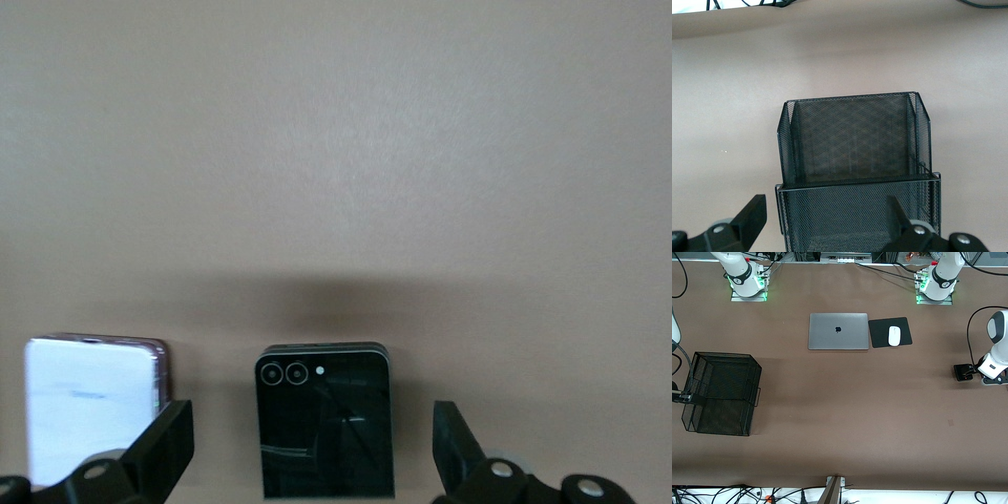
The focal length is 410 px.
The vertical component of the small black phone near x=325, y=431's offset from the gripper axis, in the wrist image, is 3.1 cm down.
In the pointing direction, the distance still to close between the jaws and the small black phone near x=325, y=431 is 4.1 cm.
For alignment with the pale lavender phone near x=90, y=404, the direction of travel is left.
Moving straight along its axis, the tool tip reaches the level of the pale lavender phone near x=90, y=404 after 5.3 cm.
